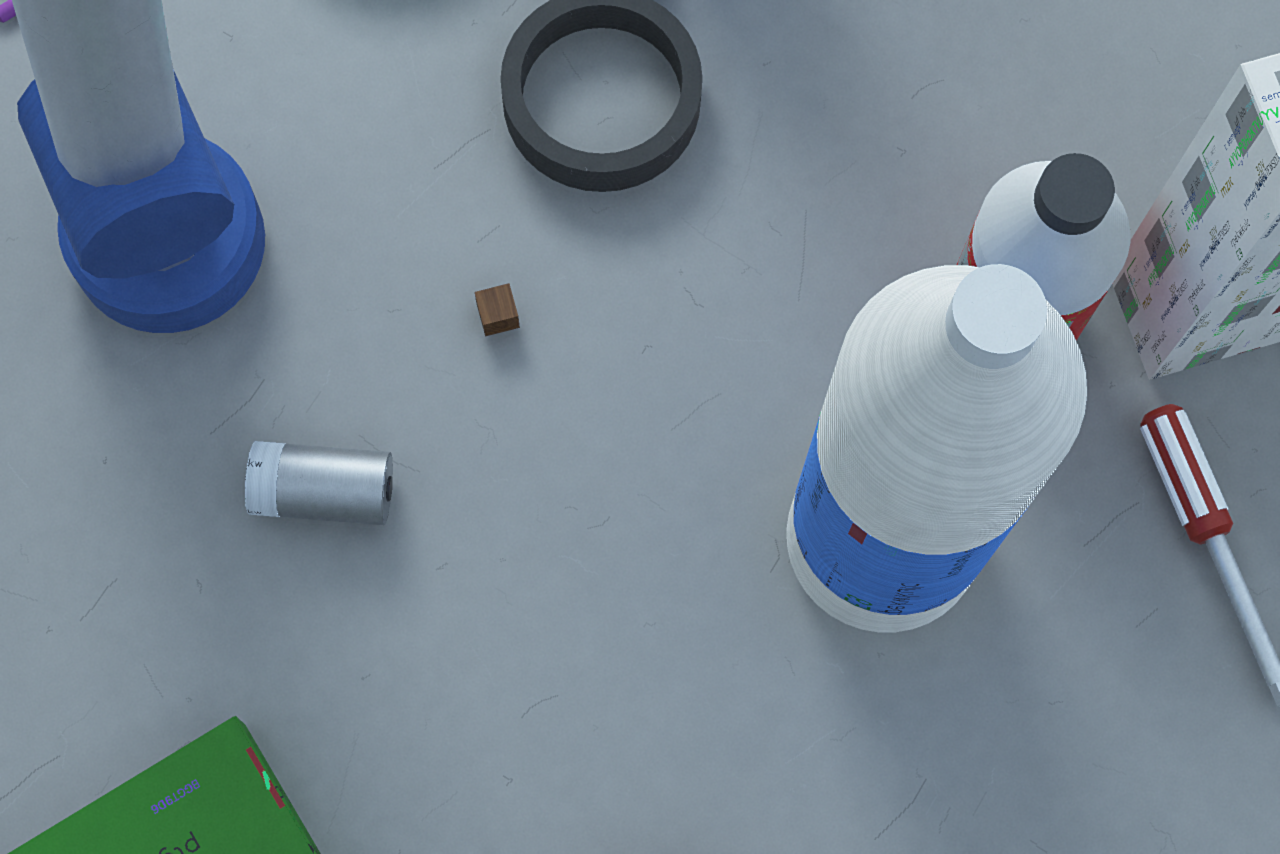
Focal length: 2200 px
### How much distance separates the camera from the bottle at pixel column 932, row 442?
That's 74.2 cm.

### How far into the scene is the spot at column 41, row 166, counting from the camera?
Maybe 92.6 cm.

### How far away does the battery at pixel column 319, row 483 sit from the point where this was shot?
It's 96.5 cm away.

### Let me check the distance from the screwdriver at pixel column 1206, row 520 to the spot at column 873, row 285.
roughly 18.6 cm

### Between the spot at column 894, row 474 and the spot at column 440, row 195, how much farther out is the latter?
My estimate is 28.0 cm.

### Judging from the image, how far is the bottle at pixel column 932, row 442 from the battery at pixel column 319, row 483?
They're about 32.8 cm apart.

